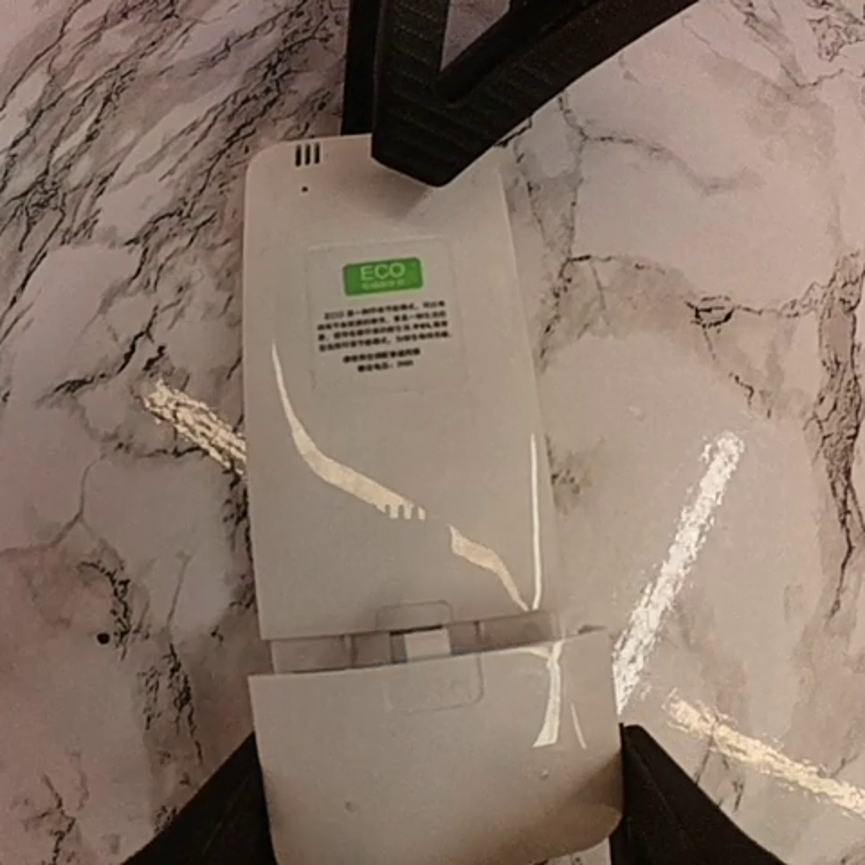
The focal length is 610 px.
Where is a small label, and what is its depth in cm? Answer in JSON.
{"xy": [400, 274], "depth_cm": 11.3}
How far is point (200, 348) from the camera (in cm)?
12.6
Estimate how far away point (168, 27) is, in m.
0.148
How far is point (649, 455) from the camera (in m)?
0.128
